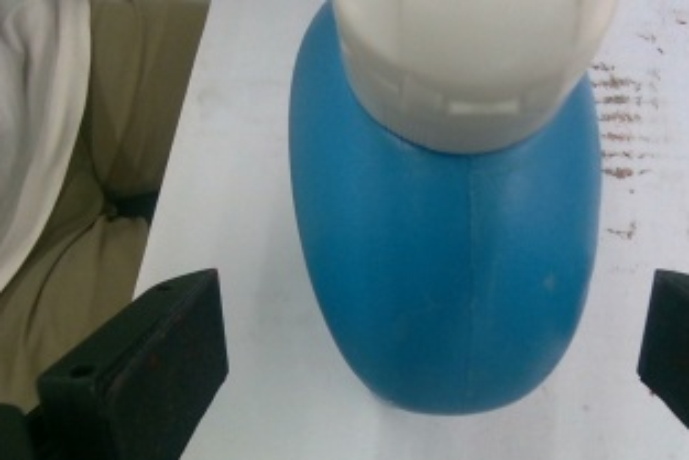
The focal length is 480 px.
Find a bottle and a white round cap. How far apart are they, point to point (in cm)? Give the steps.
Bottle: pixel (447, 152), depth ≈ 6.3 cm
White round cap: pixel (467, 67), depth ≈ 5.1 cm
Difference across the image ≈ 0.6 cm
Depth difference = 6.3 − 5.1 = 1.2 cm
Straight-line distance = √(difference across the image² + depth difference²) = √(0.6² + 1.2²) = 1.3 cm
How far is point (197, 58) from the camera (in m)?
0.276
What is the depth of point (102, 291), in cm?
34.0
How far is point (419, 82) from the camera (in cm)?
5.3
